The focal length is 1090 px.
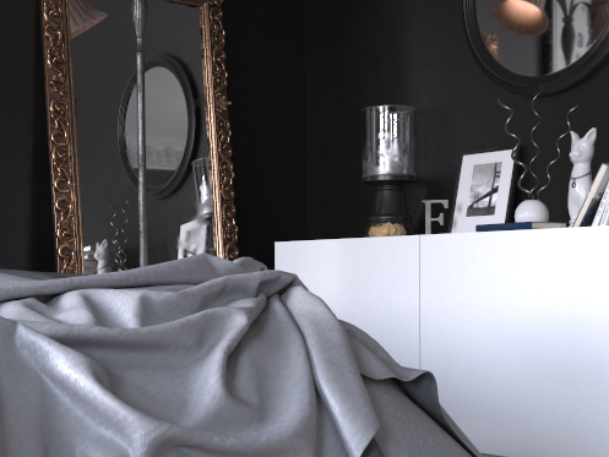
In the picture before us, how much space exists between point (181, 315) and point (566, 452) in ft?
6.56

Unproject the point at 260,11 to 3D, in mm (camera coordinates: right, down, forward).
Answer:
(-229, -1117, 5747)

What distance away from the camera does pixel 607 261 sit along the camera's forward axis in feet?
12.1

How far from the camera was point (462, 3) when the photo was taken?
5.04 m

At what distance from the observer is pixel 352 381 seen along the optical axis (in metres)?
2.24

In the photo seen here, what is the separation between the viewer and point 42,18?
16.0 ft

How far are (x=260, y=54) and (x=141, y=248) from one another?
168 cm

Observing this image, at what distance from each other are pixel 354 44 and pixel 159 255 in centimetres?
151

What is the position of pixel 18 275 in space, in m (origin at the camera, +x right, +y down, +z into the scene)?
(-0.69, 0.11, 2.62)

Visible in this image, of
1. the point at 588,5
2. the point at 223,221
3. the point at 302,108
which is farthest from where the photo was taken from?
the point at 302,108

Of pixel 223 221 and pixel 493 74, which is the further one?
pixel 223 221

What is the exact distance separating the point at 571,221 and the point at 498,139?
83 centimetres

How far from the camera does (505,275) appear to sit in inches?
158

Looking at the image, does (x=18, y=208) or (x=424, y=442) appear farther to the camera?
(x=18, y=208)

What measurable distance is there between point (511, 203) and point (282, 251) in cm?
106

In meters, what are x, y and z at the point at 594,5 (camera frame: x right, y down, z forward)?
(1.17, -0.90, 4.51)

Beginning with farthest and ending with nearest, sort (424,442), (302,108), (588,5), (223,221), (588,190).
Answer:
(302,108) → (223,221) → (588,5) → (588,190) → (424,442)

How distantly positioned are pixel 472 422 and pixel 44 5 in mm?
2589

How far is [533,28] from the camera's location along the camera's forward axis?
4.74 metres

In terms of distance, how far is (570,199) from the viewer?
13.8ft

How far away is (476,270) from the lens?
13.5 ft

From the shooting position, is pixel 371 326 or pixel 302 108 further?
pixel 302 108

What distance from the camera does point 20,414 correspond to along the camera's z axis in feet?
6.06
